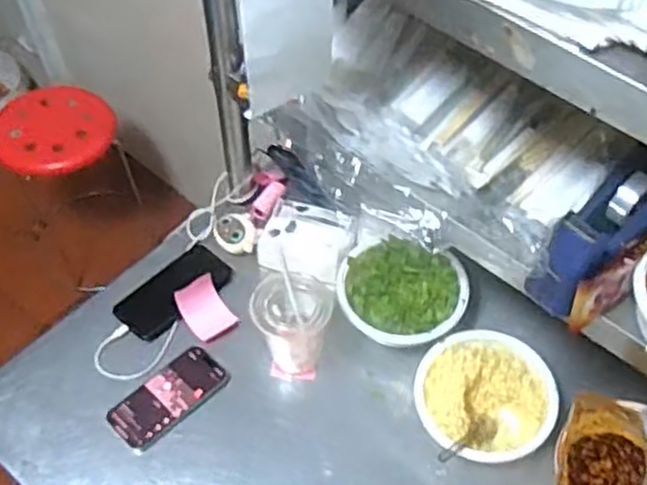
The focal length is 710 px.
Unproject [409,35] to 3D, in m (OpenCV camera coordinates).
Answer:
(0.098, -0.231, 0.821)

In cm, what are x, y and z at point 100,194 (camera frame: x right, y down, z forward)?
(-57.9, -12.1, 193.3)

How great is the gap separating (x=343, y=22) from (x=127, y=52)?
1.578m

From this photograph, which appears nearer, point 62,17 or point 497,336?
point 497,336

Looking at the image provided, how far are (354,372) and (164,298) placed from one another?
0.285 metres

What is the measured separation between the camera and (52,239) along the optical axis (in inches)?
78.19

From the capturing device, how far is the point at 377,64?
2.666 feet

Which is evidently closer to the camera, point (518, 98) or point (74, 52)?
point (518, 98)

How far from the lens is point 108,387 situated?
904mm

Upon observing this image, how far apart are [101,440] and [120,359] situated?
0.111m

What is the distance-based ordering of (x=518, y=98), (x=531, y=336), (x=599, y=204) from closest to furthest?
(x=599, y=204) < (x=518, y=98) < (x=531, y=336)

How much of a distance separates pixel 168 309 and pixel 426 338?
13.92 inches

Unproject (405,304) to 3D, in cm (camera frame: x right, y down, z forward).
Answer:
(11.0, 8.3, 93.6)

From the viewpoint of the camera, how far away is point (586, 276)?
0.648m

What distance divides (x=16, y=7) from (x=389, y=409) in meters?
1.850

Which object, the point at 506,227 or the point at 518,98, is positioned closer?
the point at 506,227

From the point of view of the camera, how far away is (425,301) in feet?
3.071

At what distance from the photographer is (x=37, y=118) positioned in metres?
1.794

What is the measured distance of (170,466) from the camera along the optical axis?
842 millimetres

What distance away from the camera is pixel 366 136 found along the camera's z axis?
808 millimetres

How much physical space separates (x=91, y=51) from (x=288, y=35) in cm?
178.0

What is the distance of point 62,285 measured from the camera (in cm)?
194.0

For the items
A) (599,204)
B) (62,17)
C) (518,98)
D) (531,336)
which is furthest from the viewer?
(62,17)
